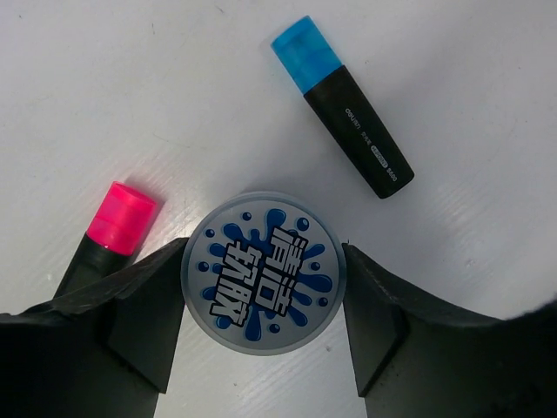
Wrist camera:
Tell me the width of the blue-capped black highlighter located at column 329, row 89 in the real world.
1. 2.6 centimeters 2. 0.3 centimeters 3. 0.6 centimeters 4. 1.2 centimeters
1
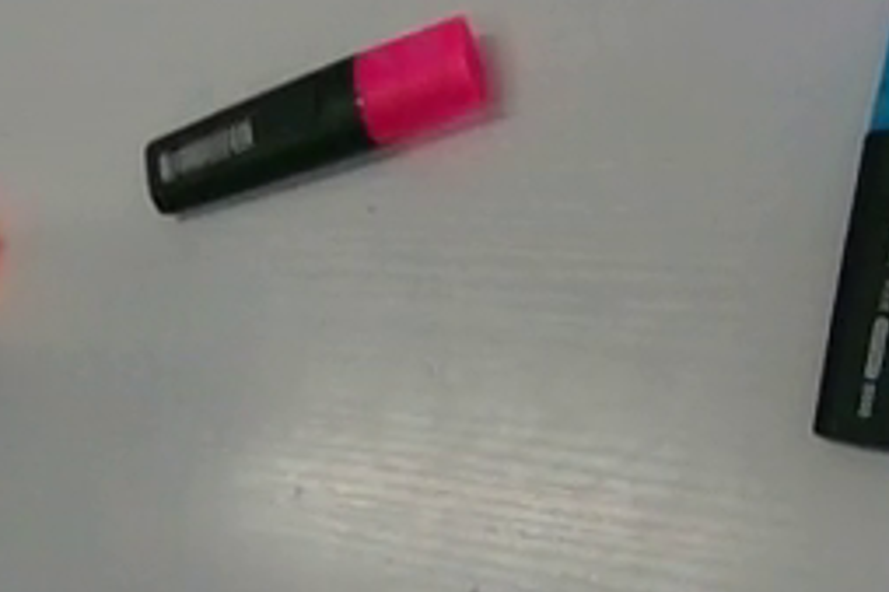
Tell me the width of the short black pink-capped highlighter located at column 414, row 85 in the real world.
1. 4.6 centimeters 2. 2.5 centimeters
2
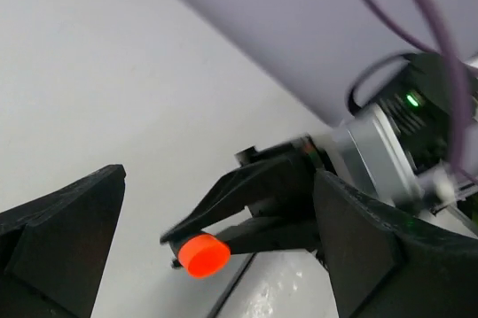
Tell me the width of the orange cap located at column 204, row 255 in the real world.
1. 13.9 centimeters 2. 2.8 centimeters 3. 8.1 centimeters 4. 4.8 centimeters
2
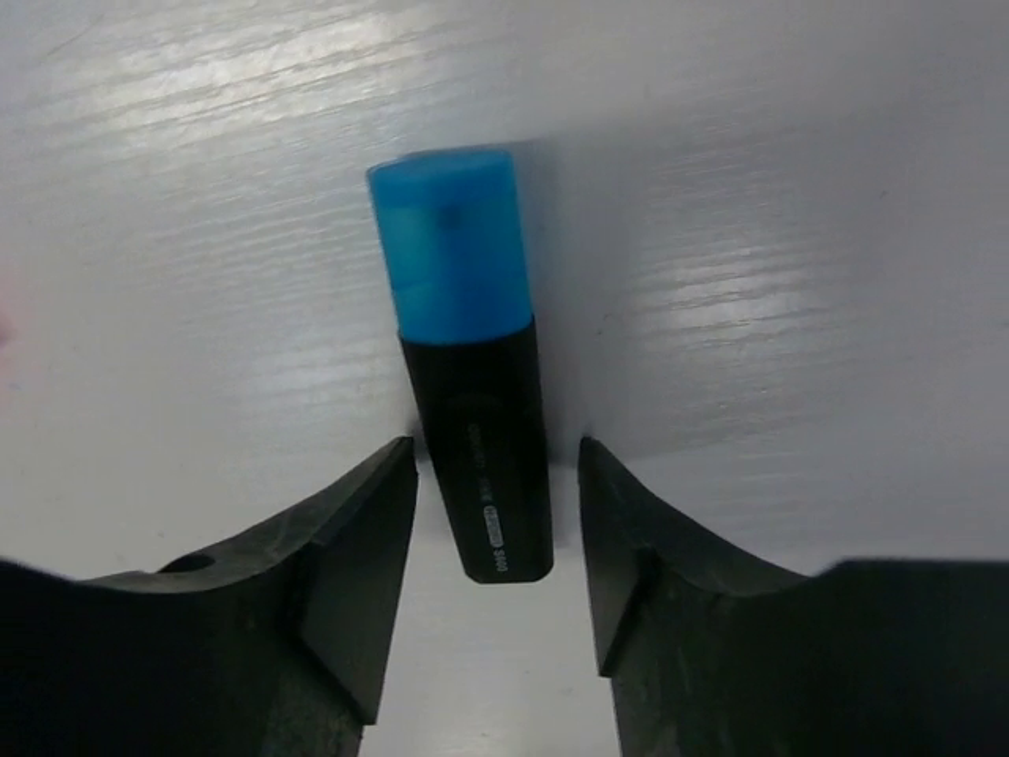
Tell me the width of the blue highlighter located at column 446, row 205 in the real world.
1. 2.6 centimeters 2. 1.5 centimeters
1
